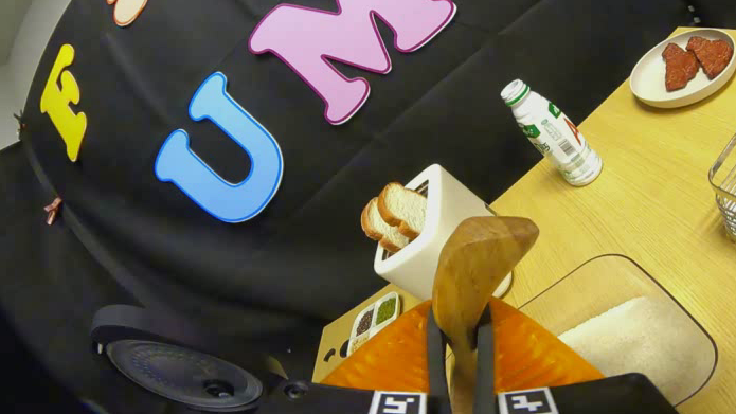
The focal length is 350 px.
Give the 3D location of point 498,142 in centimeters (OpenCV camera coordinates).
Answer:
(26.3, -14.6, 63.4)

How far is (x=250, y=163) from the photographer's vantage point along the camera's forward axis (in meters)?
0.704

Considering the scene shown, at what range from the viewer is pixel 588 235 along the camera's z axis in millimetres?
355

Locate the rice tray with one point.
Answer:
(639, 331)

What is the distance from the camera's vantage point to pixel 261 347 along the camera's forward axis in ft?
2.651

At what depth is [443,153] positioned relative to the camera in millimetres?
656

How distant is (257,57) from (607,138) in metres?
0.686

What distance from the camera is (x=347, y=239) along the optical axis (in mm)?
753

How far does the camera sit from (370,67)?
1.970ft

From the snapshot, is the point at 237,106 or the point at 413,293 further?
the point at 237,106

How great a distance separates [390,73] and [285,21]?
25.8 cm

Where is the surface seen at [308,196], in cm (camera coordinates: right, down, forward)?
(-12.8, -2.2, 72.0)

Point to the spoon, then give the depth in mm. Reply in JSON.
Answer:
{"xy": [473, 266], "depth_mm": 97}

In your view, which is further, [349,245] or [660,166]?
[349,245]

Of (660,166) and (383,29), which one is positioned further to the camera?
(383,29)

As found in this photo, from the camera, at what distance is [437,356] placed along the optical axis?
0.311 ft

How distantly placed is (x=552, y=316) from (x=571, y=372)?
280 mm

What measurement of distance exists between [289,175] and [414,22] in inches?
17.06

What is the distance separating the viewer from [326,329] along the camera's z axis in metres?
0.816
